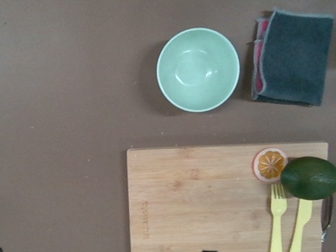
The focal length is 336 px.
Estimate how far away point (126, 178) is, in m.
0.568
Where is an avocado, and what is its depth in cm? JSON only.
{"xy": [311, 178], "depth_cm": 49.3}
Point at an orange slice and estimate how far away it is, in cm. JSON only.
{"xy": [271, 165], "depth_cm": 54.5}
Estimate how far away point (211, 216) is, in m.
0.565
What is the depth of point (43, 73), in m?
0.541
